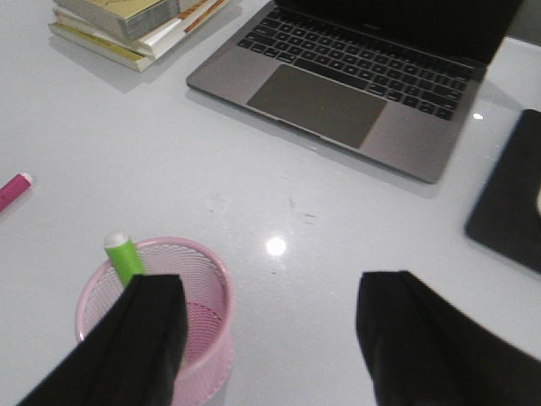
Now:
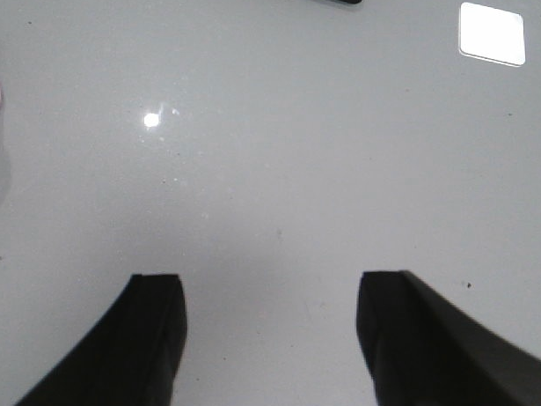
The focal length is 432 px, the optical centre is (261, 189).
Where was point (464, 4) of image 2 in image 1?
out of view
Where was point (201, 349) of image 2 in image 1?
out of view
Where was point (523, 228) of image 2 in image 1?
out of view
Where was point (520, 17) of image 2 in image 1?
out of view
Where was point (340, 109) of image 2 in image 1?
out of view
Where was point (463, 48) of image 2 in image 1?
out of view
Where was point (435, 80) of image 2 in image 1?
out of view
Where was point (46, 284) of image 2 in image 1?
out of view
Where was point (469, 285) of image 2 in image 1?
out of view
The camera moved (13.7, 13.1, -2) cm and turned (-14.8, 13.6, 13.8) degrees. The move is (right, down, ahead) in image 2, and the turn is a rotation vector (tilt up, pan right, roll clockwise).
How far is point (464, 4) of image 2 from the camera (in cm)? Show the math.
Match in image 1: out of view, so can't triangulate
Depth by eye ≈ 45.9 cm
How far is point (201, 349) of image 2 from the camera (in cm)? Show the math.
Match in image 1: out of view, so can't triangulate
Depth by eye ≈ 29.8 cm
